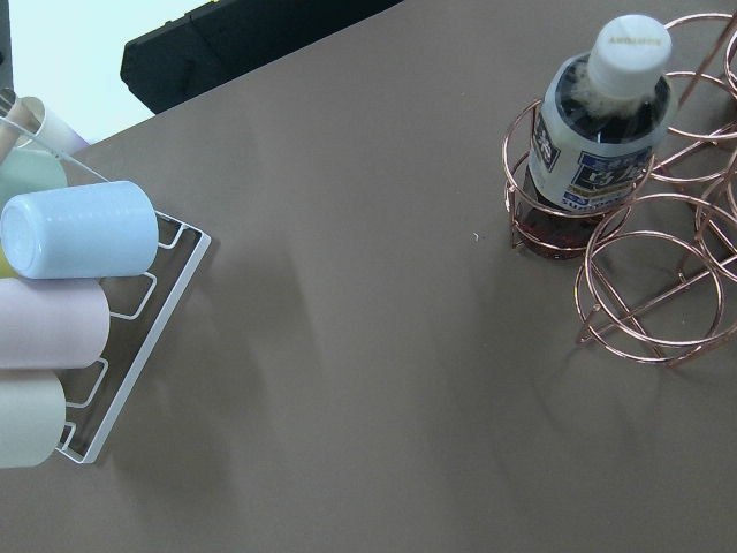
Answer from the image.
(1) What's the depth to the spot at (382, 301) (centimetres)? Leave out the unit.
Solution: 44.4
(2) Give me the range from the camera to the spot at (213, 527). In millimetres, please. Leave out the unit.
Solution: 426
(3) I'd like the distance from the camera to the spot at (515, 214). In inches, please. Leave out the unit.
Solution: 15.2
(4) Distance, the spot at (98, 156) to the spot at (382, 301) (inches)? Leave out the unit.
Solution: 14.1
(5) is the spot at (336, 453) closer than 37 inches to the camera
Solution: yes
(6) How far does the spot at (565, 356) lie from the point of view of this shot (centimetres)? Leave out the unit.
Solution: 39.6
